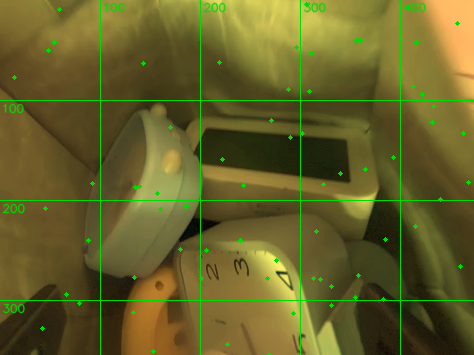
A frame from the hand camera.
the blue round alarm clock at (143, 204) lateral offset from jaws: Left 4.0 centimeters.
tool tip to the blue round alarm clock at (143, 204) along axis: 7.8 centimeters.
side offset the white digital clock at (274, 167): Right 4.1 centimeters.
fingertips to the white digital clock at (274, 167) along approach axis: 10.7 centimeters.
